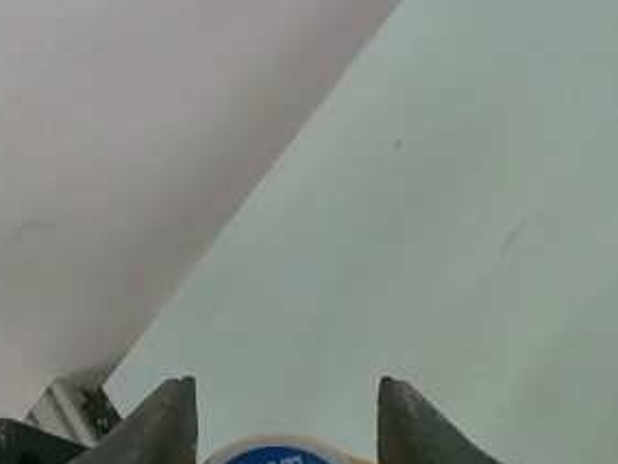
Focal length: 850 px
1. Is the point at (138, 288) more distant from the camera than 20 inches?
yes
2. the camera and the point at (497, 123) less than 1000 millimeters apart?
yes
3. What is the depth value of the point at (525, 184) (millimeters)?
597 millimeters
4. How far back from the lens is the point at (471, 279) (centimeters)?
58.8 centimeters
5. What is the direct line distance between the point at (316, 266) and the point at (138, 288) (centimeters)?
21.9 centimeters
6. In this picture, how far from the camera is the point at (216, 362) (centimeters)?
69.2 centimeters
